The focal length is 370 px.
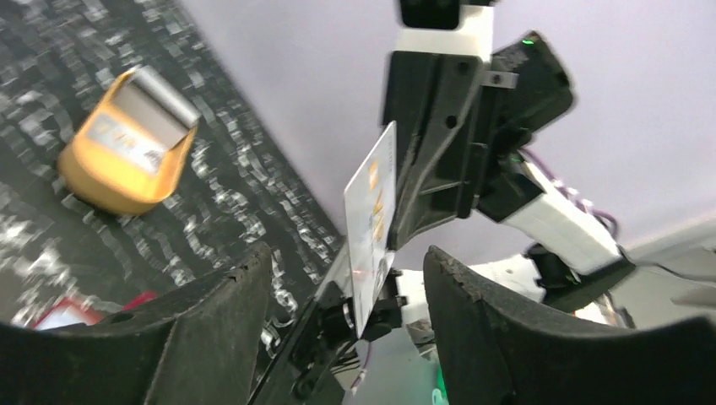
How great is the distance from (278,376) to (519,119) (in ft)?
1.34

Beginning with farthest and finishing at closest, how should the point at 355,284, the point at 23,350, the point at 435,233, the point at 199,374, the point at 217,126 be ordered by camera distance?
the point at 435,233
the point at 217,126
the point at 355,284
the point at 199,374
the point at 23,350

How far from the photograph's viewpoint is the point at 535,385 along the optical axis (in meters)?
0.06

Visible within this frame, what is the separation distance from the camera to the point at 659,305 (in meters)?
0.73

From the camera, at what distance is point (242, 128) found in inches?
26.42

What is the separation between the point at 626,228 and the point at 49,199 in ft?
2.90

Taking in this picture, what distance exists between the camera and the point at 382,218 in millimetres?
164

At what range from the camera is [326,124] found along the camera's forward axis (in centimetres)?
75.4

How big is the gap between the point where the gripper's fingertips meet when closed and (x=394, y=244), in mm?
38

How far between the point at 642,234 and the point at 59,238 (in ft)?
2.94

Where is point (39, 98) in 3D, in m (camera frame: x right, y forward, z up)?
(-0.326, 0.376, 0.113)

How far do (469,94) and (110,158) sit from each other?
0.39 m

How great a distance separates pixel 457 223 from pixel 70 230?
2.147 feet

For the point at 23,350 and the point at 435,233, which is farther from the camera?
the point at 435,233

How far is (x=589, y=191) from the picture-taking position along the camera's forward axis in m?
0.68

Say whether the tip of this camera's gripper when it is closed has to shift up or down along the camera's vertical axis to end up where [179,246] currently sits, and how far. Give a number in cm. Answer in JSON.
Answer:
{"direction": "down", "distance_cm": 3.1}

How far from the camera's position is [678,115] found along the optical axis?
605 mm

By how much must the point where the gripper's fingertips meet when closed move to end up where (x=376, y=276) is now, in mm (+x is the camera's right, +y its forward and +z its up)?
(14, 23, -15)

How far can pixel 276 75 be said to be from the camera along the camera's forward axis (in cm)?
74.1

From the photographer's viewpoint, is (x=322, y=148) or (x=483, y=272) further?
(x=322, y=148)

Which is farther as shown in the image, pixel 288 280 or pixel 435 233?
pixel 435 233

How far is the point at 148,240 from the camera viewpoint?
1.325 ft

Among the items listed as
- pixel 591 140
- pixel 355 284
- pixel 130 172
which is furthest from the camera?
pixel 591 140

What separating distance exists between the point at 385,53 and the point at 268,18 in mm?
241

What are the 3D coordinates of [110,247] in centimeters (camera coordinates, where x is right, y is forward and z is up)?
(-24.4, 36.5, -4.2)

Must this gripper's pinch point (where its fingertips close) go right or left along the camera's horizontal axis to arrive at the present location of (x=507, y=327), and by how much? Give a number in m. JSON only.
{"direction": "right", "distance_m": 0.032}

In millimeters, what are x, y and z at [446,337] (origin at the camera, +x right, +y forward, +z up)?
(29, 111, -40)
